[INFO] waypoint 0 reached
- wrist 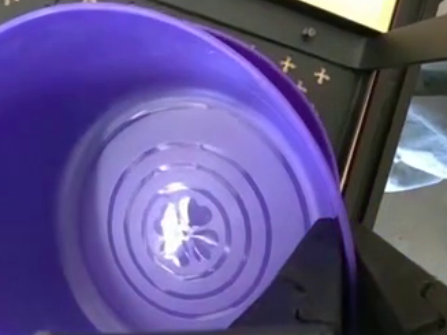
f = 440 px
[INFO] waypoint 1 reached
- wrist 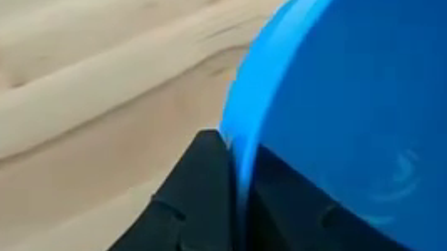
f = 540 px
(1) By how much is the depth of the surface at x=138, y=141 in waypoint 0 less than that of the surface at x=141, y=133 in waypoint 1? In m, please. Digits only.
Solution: 0.199
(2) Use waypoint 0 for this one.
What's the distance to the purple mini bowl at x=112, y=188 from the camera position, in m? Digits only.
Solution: 0.149
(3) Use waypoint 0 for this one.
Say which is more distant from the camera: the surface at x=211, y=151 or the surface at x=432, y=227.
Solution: surface at x=432, y=227
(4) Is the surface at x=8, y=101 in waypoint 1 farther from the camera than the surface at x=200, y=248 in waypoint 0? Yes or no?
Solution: yes
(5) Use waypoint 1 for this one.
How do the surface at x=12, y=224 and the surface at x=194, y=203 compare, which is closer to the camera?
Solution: surface at x=194, y=203
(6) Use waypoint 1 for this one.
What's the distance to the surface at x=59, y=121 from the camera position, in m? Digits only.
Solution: 0.334
